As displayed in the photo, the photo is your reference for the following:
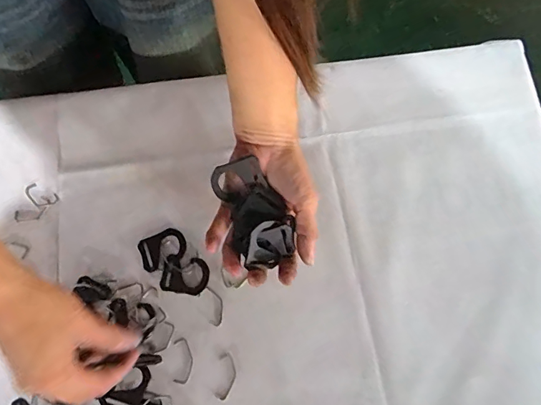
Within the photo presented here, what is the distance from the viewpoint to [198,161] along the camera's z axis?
44.3 cm

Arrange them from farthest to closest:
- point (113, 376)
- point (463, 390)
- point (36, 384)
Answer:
point (463, 390) → point (113, 376) → point (36, 384)

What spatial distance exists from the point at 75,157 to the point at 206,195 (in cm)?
14.3

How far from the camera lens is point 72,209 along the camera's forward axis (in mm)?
438

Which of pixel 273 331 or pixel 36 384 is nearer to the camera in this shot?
pixel 36 384

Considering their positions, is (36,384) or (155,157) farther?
(155,157)

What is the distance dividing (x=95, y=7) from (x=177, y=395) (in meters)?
0.416

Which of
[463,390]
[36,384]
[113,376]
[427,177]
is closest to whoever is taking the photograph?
[36,384]

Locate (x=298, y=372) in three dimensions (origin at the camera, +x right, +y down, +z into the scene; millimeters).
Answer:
(25, 153, 394)

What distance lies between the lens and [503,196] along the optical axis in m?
0.429

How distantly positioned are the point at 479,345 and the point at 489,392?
0.039m

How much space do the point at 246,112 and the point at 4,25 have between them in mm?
262

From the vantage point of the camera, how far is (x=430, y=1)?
129.2 centimetres

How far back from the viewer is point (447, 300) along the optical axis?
406 millimetres

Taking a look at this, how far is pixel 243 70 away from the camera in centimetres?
33.4

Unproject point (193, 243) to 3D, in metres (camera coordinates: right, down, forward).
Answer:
(-0.074, 0.039, 0.424)

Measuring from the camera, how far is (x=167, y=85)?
46.9cm

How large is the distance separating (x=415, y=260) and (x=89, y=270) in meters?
0.310

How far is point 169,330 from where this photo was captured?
405mm

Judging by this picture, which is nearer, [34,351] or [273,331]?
[34,351]

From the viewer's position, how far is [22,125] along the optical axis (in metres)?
0.455

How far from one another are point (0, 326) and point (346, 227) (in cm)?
29.3

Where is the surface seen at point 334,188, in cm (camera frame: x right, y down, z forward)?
(6.4, -1.4, 44.0)
